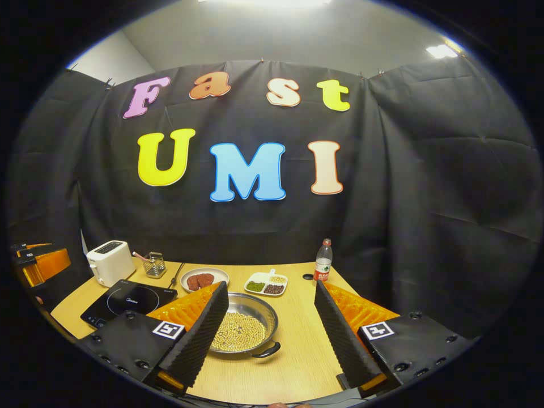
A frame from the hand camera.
the point at (122, 246) or the point at (229, 333) farther away	The point at (122, 246).
distance between the shallow steel pot at (246, 327) and the point at (398, 220)	83 centimetres.
d_depth(the point at (256, 196), the shallow steel pot at (246, 327))	41 centimetres.
camera range to the point at (398, 220)	74 centimetres.
